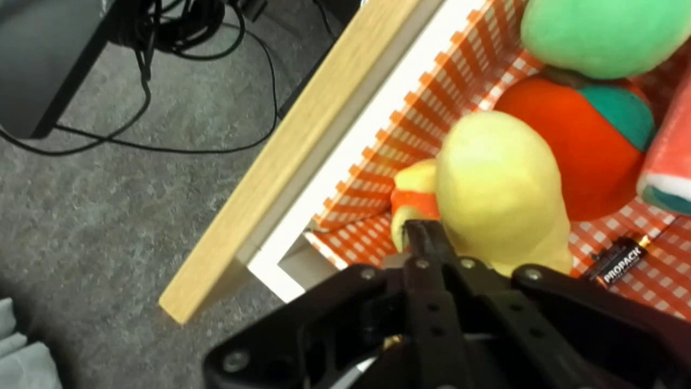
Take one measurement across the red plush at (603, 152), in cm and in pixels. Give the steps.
Physical span ≈ 6.9 cm
Endpoints: (556, 83), (634, 196)
Apparent span = √((634 - 556)² + (196 - 83)²) = 137 px
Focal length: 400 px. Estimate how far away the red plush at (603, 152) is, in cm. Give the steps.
Depth = focal length · physical span / apparent span = 400 · 6.9 / 137 = 20.1 cm
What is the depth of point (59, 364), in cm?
138.2
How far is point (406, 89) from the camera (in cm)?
17.6
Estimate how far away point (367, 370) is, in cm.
8.7
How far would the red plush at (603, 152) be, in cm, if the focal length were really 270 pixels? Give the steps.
Depth = focal length · physical span / apparent span = 270 · 6.9 / 137 = 13.6 cm
